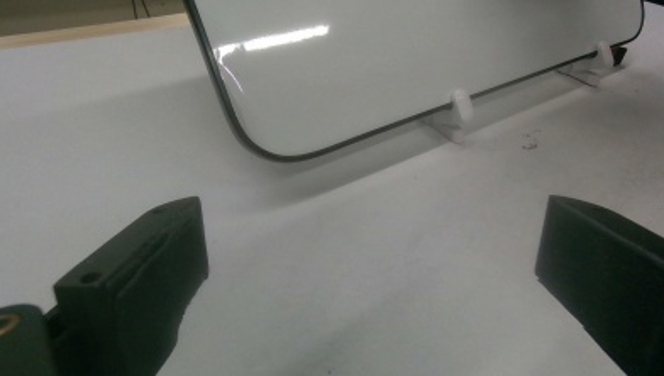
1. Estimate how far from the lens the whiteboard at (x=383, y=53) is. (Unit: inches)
approx. 8.3 inches
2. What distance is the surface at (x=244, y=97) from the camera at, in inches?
approx. 7.0 inches
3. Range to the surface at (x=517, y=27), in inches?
approx. 10.2 inches
